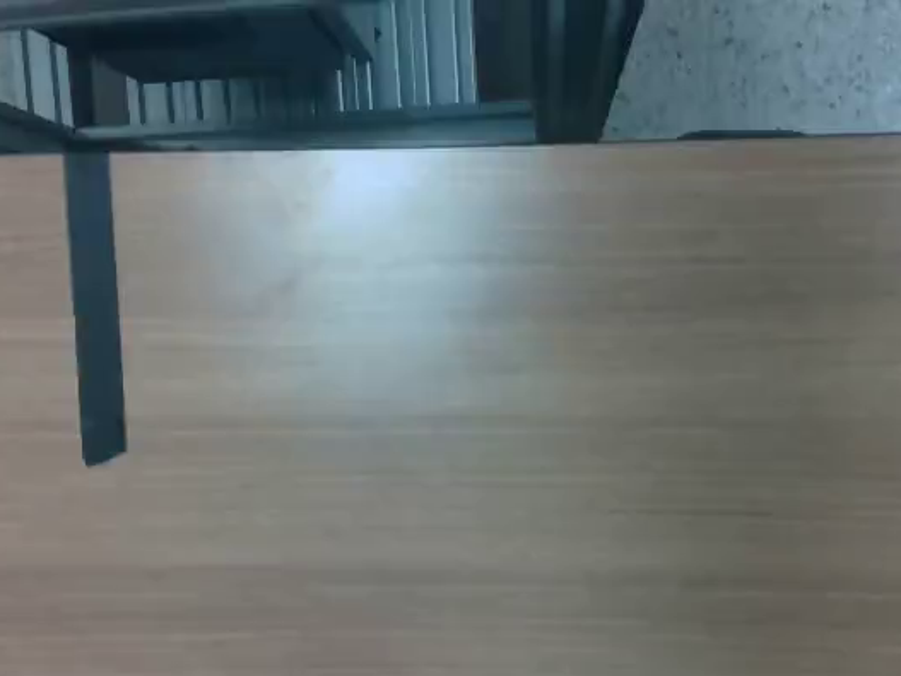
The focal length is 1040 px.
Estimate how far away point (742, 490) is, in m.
0.519
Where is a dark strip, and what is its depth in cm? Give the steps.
Position in the image: (96, 307)
Endpoints: (85, 151), (106, 461)
Size in the image = √((106 - 85)² + (461 - 151)²) = 311 px
Actual size ≈ 15.7 cm
Depth = focal length × actual size / size in the image = 1040 × 15.7 / 311 = 52.5 cm
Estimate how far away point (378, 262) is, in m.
0.521
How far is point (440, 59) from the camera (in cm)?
109.4
